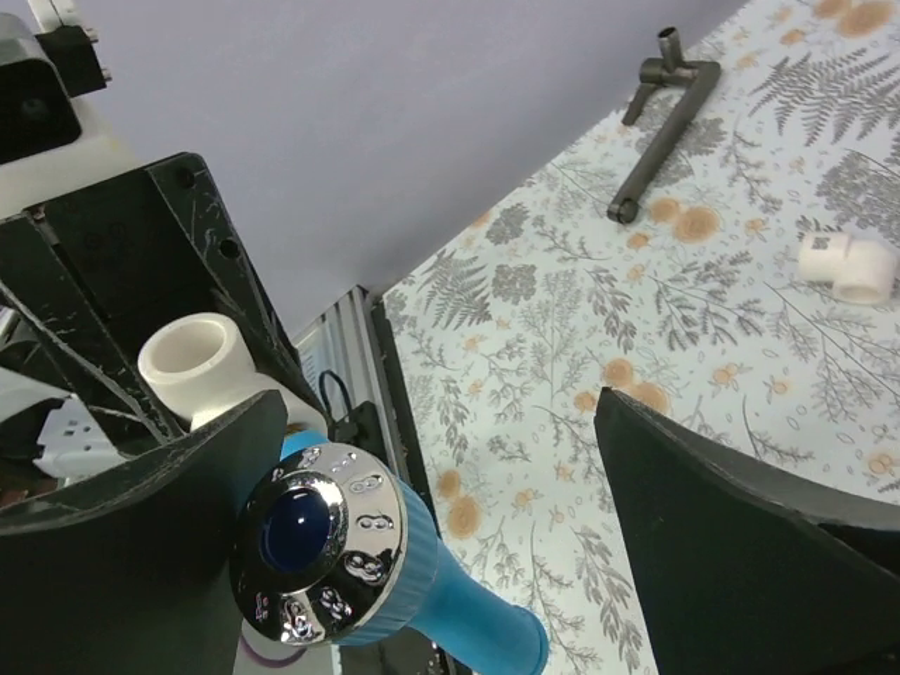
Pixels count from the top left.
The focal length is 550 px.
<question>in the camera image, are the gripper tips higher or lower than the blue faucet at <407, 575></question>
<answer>higher</answer>
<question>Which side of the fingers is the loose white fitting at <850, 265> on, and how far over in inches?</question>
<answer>right: 11.4</answer>
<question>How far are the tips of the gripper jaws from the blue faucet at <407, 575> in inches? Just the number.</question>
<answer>1.9</answer>
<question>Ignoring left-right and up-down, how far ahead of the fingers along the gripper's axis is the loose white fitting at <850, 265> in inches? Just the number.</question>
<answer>7.9</answer>
